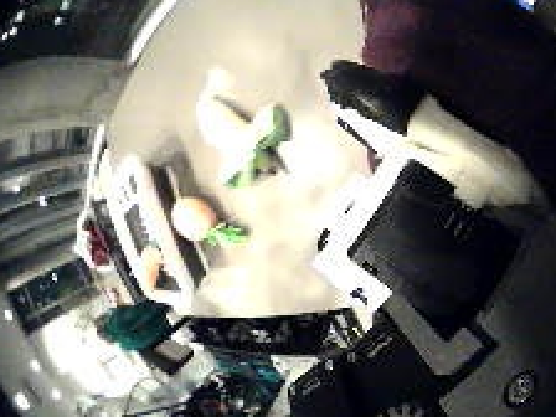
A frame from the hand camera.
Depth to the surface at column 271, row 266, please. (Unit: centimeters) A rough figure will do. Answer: 40cm
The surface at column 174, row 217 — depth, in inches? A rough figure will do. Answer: 15in
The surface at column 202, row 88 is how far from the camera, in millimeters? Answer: 364mm
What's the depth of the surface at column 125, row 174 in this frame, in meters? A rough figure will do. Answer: 0.39m
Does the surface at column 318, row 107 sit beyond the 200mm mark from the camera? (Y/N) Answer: Y
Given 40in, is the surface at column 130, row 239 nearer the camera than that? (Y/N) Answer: Y
